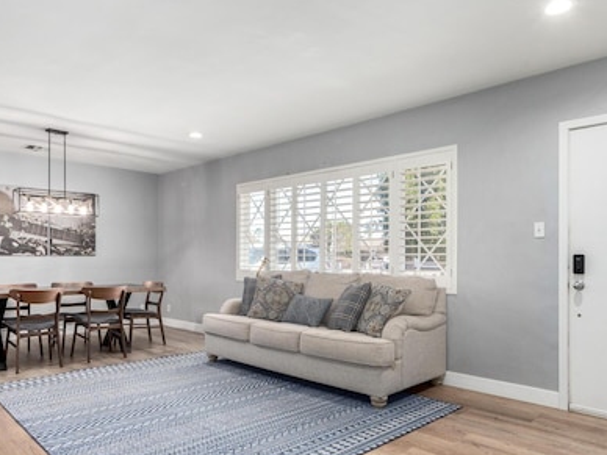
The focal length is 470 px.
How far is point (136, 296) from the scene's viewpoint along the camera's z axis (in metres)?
7.75

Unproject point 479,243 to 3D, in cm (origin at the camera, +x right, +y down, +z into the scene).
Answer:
(149, 14, 405)

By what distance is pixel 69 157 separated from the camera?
6693 mm

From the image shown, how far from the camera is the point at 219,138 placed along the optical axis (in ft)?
18.8

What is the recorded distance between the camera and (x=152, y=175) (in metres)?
8.00

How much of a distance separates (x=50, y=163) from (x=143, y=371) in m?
3.80

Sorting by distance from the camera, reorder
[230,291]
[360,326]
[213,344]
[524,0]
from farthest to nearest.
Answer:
[230,291] → [213,344] → [360,326] → [524,0]

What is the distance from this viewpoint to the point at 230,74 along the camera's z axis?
376 cm

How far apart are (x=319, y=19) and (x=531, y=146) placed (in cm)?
200

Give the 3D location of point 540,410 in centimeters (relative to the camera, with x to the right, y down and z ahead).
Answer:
(176, 137, 350)

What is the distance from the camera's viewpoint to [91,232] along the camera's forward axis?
7138 mm

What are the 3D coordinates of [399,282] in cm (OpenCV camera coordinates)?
(87, 50, 428)

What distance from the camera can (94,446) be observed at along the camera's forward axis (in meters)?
2.74

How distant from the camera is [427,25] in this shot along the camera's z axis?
2987 millimetres

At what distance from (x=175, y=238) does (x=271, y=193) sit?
2.36 m

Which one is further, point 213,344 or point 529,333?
point 213,344

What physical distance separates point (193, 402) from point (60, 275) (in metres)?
4.22

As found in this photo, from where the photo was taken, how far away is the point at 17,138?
565 cm

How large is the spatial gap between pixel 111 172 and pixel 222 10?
533cm

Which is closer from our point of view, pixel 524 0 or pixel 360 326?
pixel 524 0

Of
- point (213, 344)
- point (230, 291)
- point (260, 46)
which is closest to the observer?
point (260, 46)

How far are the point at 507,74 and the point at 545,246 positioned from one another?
1.36 meters

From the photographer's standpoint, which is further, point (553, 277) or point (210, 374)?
point (210, 374)
